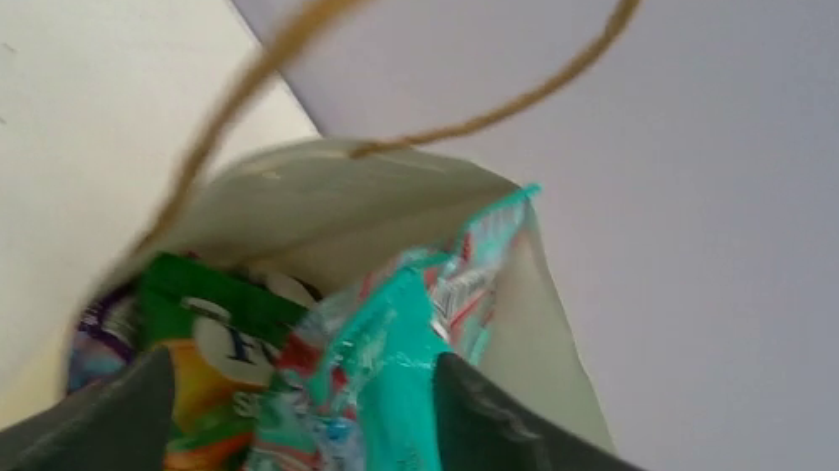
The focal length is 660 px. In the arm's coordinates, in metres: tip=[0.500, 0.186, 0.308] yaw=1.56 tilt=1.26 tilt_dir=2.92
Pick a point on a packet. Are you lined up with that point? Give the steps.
Packet: pixel (342, 468)
Spot straight below the gripper: (49, 447)
Error right in the picture ≈ 0.043 m
Error up in the picture ≈ -0.019 m
Picture right, in the arm's axes = (cos(yaw), sin(yaw)) = (cos(1.56), sin(1.56)) = (0.011, 1.000)
Picture up, in the arm's axes = (-sin(yaw), cos(yaw)) = (-1.000, 0.011)
Move = error right · picture right + error up · picture up = 0.043 · (0.011, 1.000) + (-0.019) · (-1.000, 0.011) = (0.019, 0.043) m
Goal = tip + move = (0.500, 0.186) + (0.019, 0.043) = (0.519, 0.229) m
Distance to move = √(0.019² + 0.043²) = 0.047 m
Lined up (within 0.02 m)? 0.047 ≥ 0.02, so no
